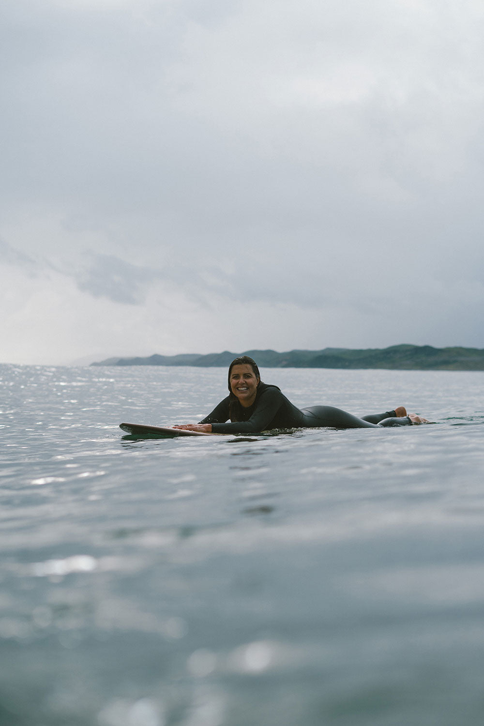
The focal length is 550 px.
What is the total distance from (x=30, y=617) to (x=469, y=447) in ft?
24.3

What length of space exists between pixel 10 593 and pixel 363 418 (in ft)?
37.3

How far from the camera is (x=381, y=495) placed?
517 centimetres

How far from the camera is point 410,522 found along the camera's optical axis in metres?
4.22

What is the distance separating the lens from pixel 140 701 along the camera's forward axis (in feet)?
6.81

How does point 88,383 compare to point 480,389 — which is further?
point 88,383

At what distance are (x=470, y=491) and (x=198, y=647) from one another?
3.82 metres

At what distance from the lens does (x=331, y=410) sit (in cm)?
1241

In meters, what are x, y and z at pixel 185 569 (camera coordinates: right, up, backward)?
(-0.35, -1.26, -3.35)

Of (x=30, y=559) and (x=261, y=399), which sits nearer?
(x=30, y=559)

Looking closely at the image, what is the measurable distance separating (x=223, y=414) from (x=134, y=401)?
15473 mm

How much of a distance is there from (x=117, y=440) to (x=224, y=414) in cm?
227

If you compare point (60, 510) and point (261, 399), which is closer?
point (60, 510)

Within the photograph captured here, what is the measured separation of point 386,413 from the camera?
13.9 metres

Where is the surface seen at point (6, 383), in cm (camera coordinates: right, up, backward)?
(-2123, -185, -4950)

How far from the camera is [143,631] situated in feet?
8.44

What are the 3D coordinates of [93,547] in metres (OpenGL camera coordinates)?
(-1.05, -1.31, -3.89)

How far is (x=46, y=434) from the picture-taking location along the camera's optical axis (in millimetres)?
12141

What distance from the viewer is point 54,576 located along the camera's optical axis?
335 cm

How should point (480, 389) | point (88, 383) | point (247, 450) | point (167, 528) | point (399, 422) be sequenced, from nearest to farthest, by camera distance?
1. point (167, 528)
2. point (247, 450)
3. point (399, 422)
4. point (480, 389)
5. point (88, 383)

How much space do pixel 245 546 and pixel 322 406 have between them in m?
8.80

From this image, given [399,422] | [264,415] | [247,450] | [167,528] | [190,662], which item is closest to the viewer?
[190,662]

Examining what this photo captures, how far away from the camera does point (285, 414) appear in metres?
11.3
